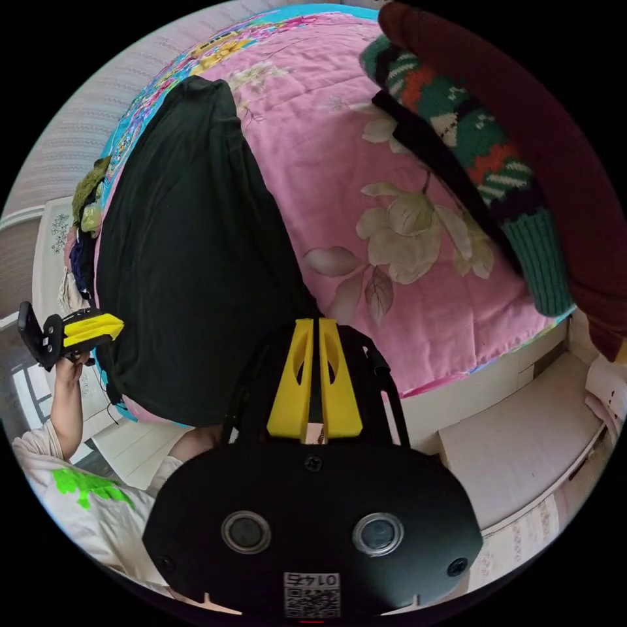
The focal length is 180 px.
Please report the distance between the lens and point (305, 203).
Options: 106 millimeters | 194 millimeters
194 millimeters
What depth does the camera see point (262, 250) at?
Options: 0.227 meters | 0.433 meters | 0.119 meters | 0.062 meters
0.227 meters
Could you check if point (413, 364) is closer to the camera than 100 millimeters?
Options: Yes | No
No
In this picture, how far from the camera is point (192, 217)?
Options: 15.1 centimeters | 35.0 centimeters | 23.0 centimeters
23.0 centimeters
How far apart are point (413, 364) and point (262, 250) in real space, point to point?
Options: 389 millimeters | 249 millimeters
249 millimeters
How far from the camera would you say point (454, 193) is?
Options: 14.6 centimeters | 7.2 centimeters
14.6 centimeters
